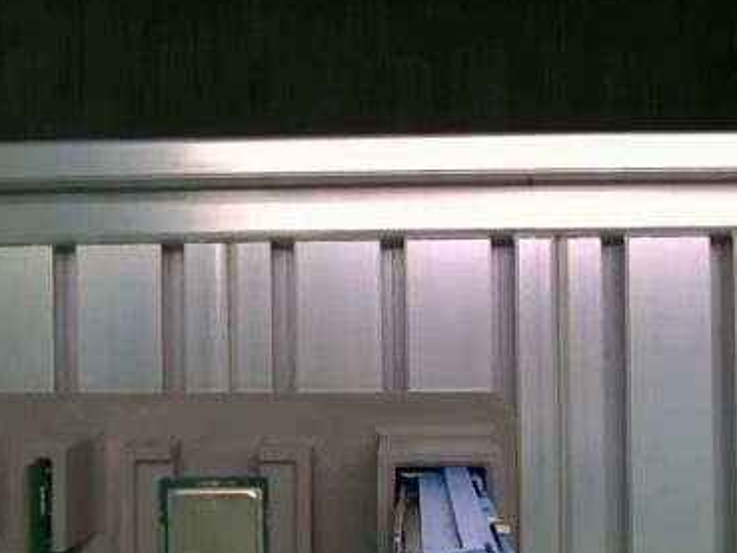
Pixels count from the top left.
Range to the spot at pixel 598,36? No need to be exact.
approximately 108 cm

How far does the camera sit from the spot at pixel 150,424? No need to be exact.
approximately 28 cm

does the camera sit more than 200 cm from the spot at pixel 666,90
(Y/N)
N

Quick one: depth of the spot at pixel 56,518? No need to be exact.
approximately 26 cm

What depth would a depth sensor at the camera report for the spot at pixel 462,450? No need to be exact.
approximately 26 cm

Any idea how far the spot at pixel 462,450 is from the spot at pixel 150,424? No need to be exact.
approximately 11 cm

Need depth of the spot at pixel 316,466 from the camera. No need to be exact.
approximately 27 cm

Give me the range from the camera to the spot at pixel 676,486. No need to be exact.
approximately 28 cm

